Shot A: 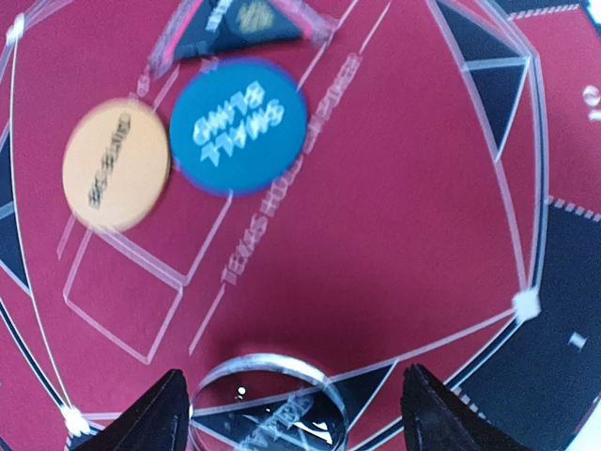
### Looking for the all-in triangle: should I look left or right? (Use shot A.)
Right

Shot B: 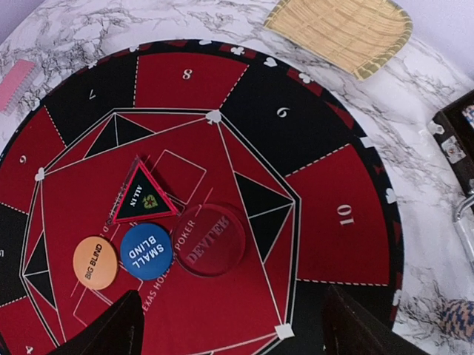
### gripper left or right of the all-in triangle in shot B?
Right

